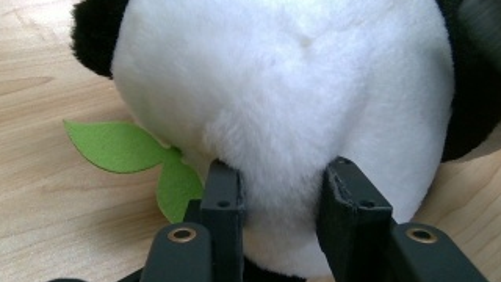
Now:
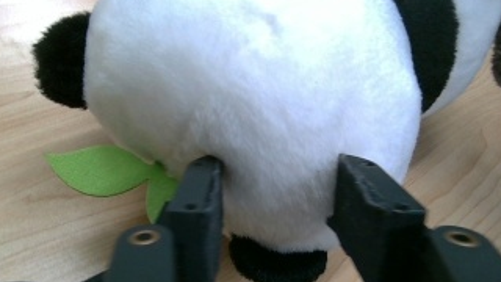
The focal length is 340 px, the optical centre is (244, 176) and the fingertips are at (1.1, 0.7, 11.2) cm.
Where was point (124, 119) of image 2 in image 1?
[145, 106]
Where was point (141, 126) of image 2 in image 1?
[161, 117]
